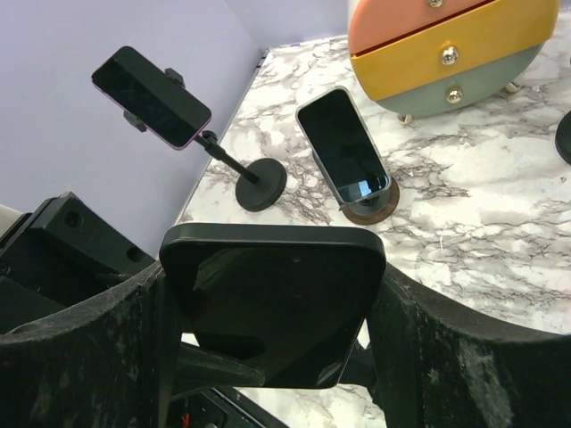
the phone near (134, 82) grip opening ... 6.7 cm
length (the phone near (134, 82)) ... 14.2 cm
